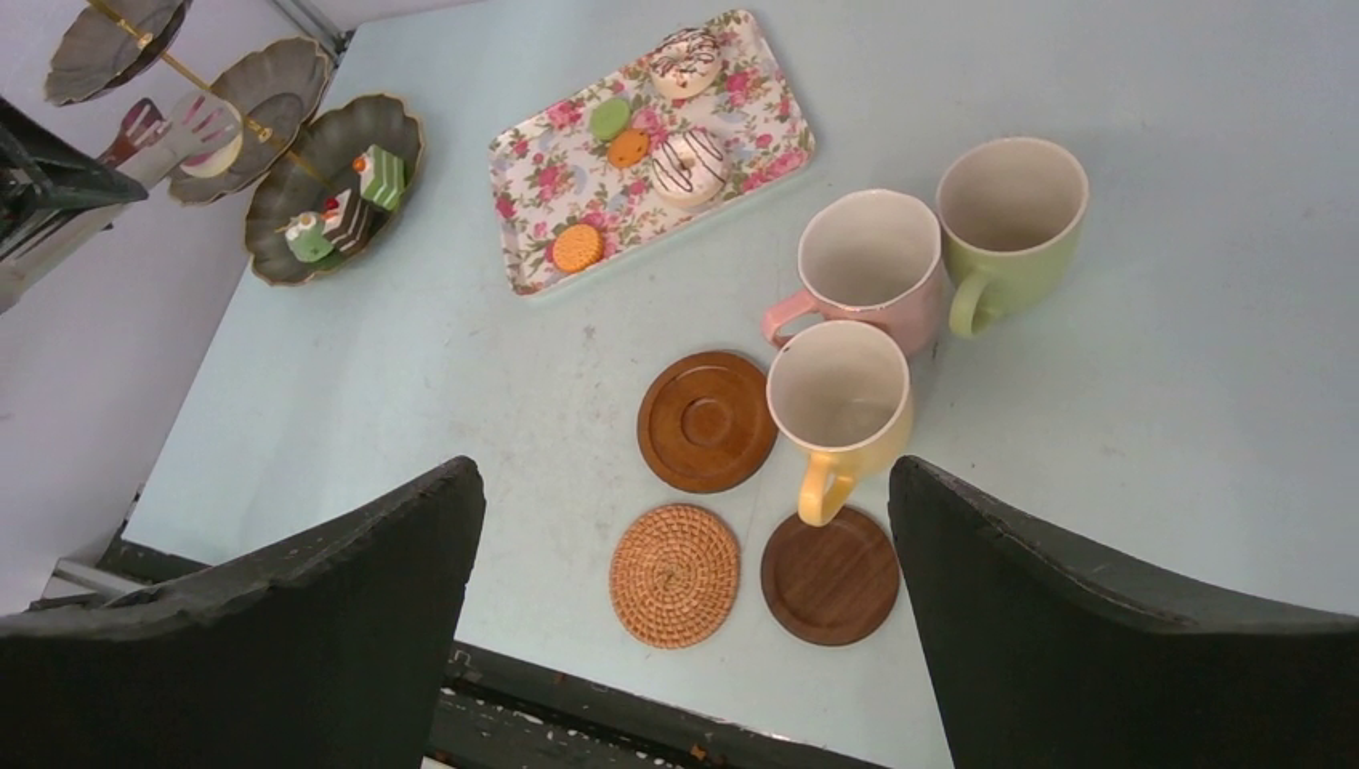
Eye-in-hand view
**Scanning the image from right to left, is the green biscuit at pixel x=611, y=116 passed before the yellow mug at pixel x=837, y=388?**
no

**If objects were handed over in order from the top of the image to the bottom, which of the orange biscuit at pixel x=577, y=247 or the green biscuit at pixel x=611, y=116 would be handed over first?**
the green biscuit

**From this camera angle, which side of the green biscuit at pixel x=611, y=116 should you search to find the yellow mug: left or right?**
right

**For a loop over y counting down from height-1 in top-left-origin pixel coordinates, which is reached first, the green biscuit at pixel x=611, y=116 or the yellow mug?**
the yellow mug

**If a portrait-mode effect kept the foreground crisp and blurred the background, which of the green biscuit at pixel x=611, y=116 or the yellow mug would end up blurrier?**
the green biscuit

